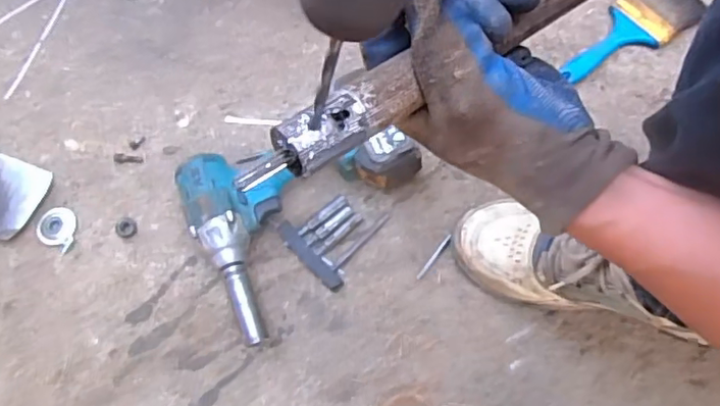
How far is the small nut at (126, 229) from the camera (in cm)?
65.1
